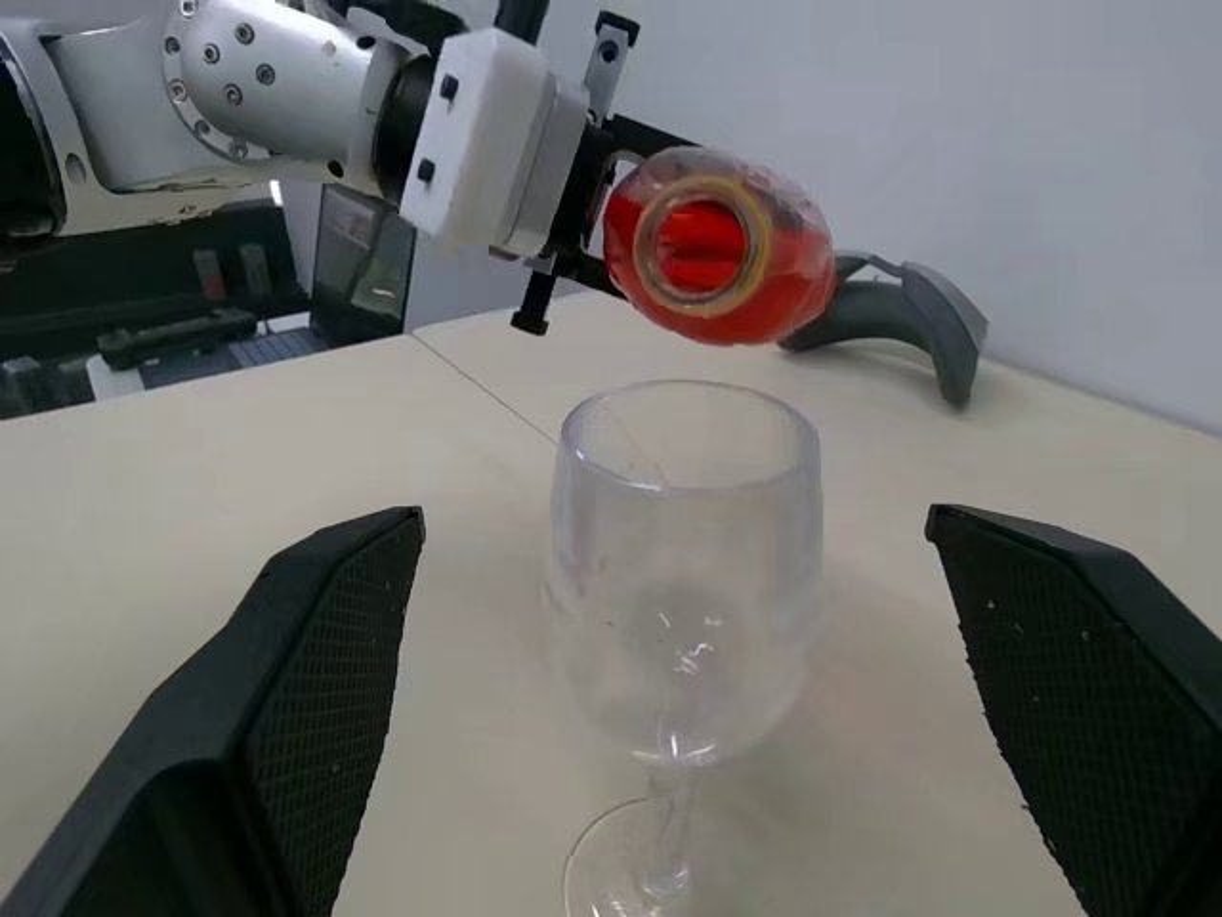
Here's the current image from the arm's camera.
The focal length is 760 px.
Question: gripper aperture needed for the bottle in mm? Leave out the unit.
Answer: 47

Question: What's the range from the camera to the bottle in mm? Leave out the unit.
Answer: 194

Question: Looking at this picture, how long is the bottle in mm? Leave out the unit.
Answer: 67

